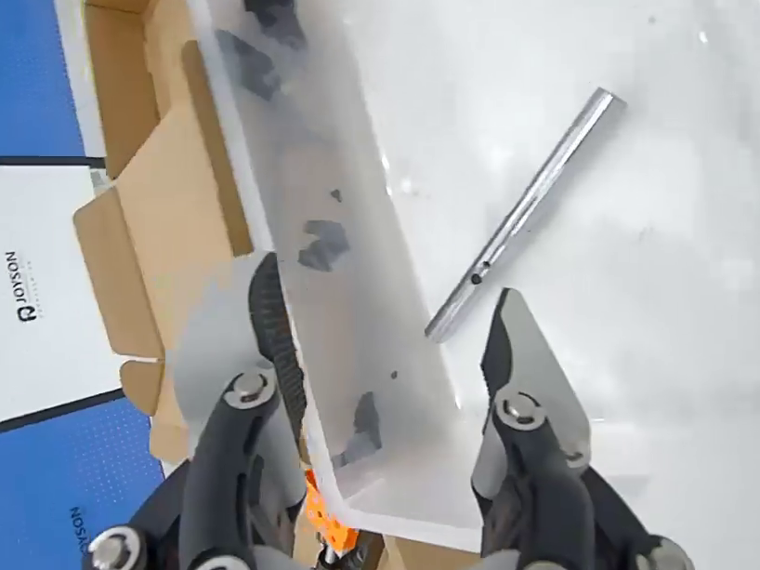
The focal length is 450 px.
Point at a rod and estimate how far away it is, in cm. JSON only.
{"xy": [526, 214], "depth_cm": 20.9}
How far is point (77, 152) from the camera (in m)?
2.60
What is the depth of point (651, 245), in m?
0.18
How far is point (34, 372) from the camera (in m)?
2.27
